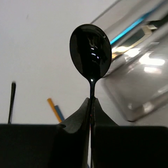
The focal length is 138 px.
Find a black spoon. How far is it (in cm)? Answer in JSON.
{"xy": [90, 52], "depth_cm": 12.2}
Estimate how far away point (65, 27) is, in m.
0.27
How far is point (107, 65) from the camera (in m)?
0.13
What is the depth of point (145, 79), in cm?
24.8
